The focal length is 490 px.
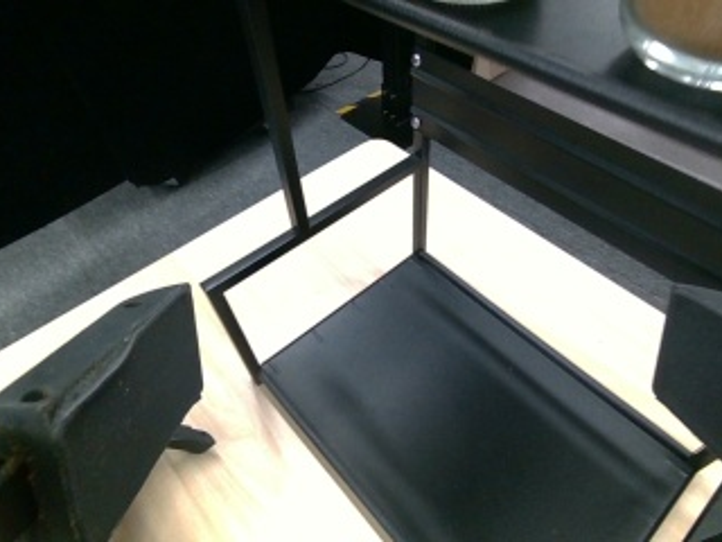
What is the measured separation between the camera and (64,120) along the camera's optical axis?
1202 millimetres

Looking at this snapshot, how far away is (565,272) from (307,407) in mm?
282

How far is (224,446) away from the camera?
38.8cm

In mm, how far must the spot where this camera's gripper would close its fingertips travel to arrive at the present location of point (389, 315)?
337

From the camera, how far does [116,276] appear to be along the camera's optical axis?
136.4cm

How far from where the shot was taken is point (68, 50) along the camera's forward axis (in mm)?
1099

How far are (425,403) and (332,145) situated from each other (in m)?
1.379

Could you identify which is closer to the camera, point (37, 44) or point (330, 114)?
point (37, 44)

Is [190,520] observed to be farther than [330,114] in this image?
No

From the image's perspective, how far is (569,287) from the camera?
465mm

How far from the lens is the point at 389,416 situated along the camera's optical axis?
15.01 inches

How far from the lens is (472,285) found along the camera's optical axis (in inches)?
18.65

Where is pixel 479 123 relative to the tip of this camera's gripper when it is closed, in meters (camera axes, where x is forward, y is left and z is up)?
(0.189, -0.060, 0.098)

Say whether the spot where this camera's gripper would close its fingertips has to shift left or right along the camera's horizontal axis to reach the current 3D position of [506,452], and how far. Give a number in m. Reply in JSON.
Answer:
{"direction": "right", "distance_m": 0.094}

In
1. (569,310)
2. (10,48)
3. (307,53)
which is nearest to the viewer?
(569,310)

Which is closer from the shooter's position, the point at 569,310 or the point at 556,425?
the point at 556,425

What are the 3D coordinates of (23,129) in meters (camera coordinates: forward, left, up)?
(1.155, 0.775, 0.325)

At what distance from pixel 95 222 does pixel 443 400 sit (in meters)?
1.431

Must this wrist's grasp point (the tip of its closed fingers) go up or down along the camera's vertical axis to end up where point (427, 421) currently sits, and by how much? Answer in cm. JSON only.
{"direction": "down", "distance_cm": 11.0}

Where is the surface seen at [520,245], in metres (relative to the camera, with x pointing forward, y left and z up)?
(0.506, -0.166, 0.027)

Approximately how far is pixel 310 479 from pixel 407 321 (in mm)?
154

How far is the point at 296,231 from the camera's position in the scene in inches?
13.59

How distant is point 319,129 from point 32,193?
2.855 ft

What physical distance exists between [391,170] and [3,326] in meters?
1.279

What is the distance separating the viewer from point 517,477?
0.344 metres

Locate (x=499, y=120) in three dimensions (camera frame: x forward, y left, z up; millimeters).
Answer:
(287, -82, 89)

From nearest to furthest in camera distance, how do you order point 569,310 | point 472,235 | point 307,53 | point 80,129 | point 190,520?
point 190,520, point 569,310, point 472,235, point 80,129, point 307,53
